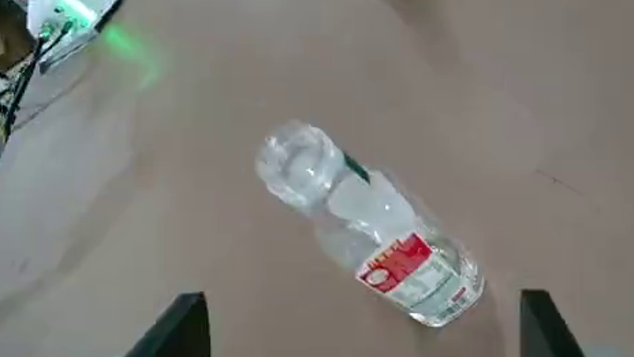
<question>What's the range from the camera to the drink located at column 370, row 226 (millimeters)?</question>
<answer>297 mm</answer>
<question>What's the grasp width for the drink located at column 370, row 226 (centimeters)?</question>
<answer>6 cm</answer>
